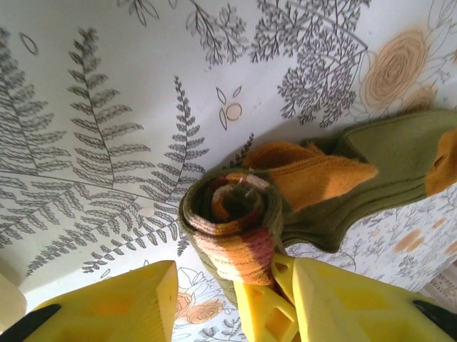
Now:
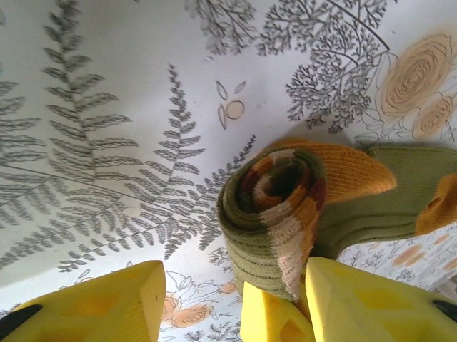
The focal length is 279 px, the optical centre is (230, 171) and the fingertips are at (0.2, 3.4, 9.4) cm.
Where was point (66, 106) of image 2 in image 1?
[87, 119]
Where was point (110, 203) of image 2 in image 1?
[127, 204]
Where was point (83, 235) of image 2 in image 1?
[104, 236]
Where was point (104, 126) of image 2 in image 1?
[120, 134]
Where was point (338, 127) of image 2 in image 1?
[328, 122]
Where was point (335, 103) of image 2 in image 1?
[323, 100]
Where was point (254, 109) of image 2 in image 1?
[251, 110]
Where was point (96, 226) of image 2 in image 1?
[115, 227]
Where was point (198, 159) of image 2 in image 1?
[204, 159]
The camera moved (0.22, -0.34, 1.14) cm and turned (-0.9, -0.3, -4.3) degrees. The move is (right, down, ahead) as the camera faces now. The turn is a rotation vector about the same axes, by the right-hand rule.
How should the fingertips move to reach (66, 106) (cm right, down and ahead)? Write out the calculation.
In image 1: (87, 119)
Lens distortion: small
Corrected for the turn = (87, 119) rotated by (0.9, 0.3, 4.3) degrees = (93, 104)
Disparity in x = 93 − 66 = 27 px
Pixels from centre = 93 − 230 = -137 px
Depth = (focal length × move right − pixels from centre × move ahead) / disparity = (279 × 0.22 − (-137) × 1.14) / 27 = (61.38 − (-156.18)) / 27 = 217.56 / 27 = 8.1 cm
Right of the camera = (x − centre x) × depth / focal length = (66 − 230) × 8.1 / 279 = -4.8 cm
Down from the camera = (y − centre y) × depth / focal length = (106 − 171) × 8.1 / 279 = -1.9 cm
Offset = (right, down, depth) − fingertips = (-4.8, -1.9, 8.1) − (0.2, 3.4, 9.4) = (-5.0, -5.3, -1.3) cm
Is that point where the fingertips would close? no
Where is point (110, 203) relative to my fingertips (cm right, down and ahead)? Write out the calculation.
In image 1: (127, 204)
Lens distortion: small
Corrected for the turn = (127, 204) rotated by (0.9, 0.3, 4.3) degrees = (127, 192)
Disparity in x = 127 − 110 = 17 px
Pixels from centre = 127 − 230 = -103 px
Depth = (focal length × move right − pixels from centre × move ahead) / disparity = (279 × 0.22 − (-103) × 1.14) / 17 = (61.38 − (-117.42)) / 17 = 178.8 / 17 = 10.5 cm
Right of the camera = (x − centre x) × depth / focal length = (110 − 230) × 10.5 / 279 = -4.5 cm
Down from the camera = (y − centre y) × depth / focal length = (203 − 171) × 10.5 / 279 = 1.2 cm
Offset = (right, down, depth) − fingertips = (-4.5, 1.2, 10.5) − (0.2, 3.4, 9.4) = (-4.7, -2.2, 1.1) cm
Is that point where the fingertips would close? no
